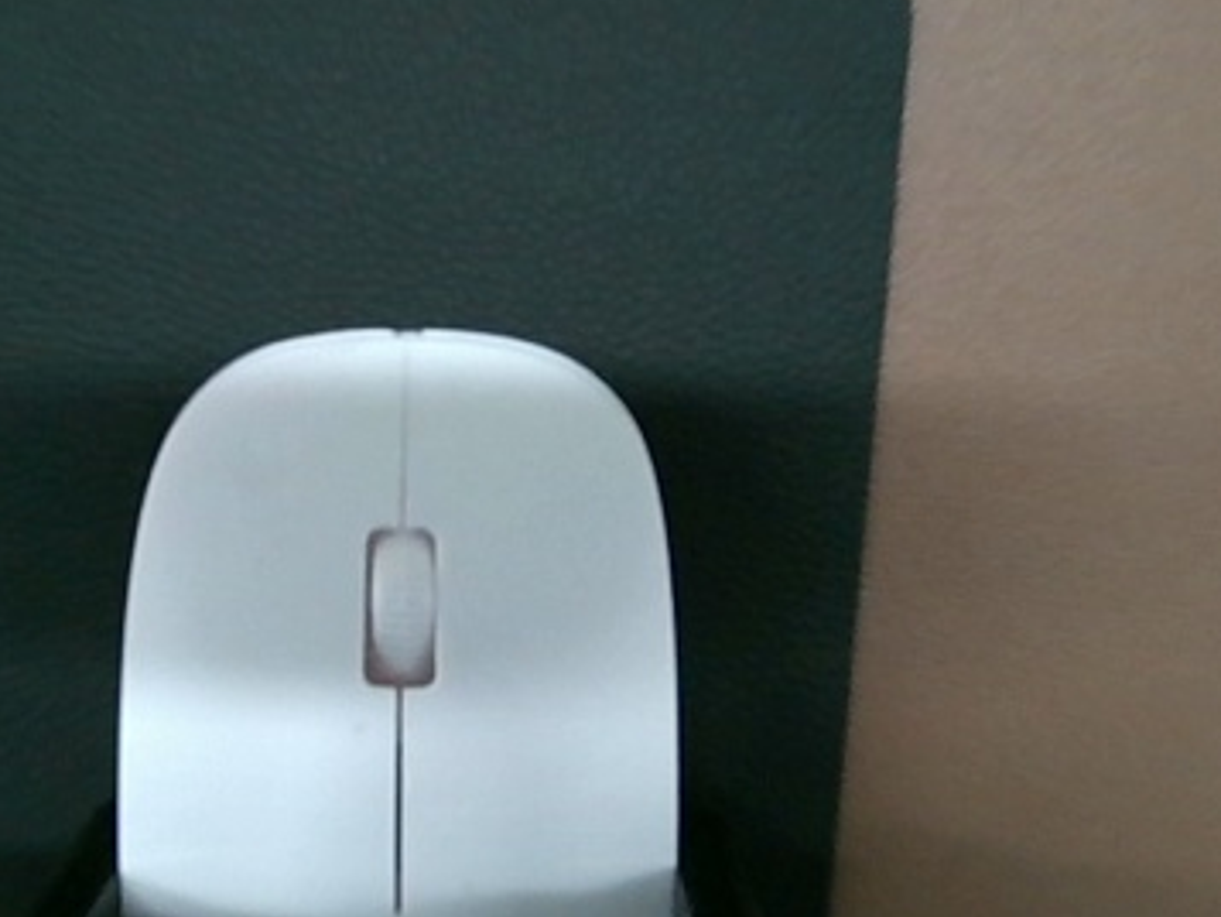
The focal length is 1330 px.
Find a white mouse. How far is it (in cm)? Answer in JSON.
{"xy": [398, 768], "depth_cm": 13.1}
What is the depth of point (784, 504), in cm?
15.2
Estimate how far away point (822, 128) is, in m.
0.148
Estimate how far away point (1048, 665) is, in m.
0.155
